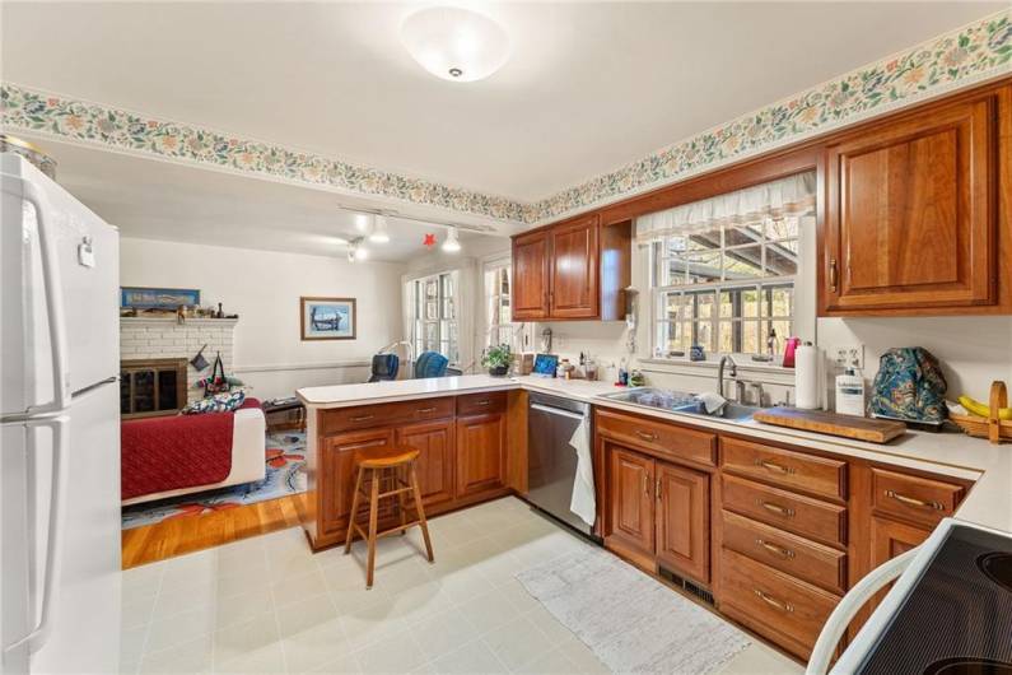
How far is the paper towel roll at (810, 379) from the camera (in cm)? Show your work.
Endpoints: (808, 341), (808, 409)
Real span: about 32.8 cm
Span in the image = 409 - 341 = 68 px
Focal length: about 420 px
Distance from the camera = focal length * real span / span in the image = 420 * 32.8 / 68 = 202.6 cm
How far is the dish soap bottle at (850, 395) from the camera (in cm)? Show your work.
Endpoints: (849, 367), (850, 415)
Real span: about 21.4 cm
Span in the image = sqrt((850 - 849)^2 + (415 - 367)^2) = 48 px
Distance from the camera = focal length * real span / span in the image = 420 * 21.4 / 48 = 187.2 cm
